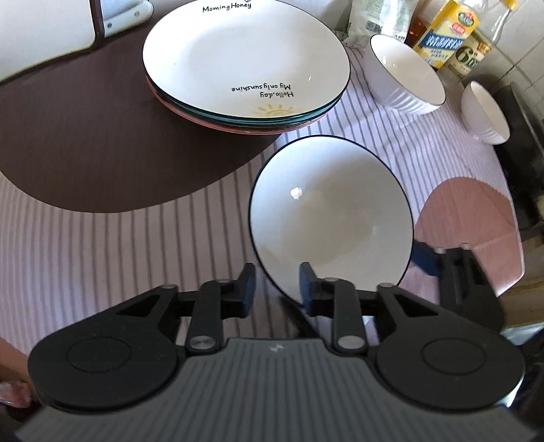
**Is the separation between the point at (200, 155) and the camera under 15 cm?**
no

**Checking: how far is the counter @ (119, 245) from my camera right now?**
17 cm

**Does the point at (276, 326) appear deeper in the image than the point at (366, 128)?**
no

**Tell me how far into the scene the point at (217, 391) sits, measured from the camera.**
4 cm

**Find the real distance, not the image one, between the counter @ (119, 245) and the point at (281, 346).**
17 cm

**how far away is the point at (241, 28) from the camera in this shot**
24 cm

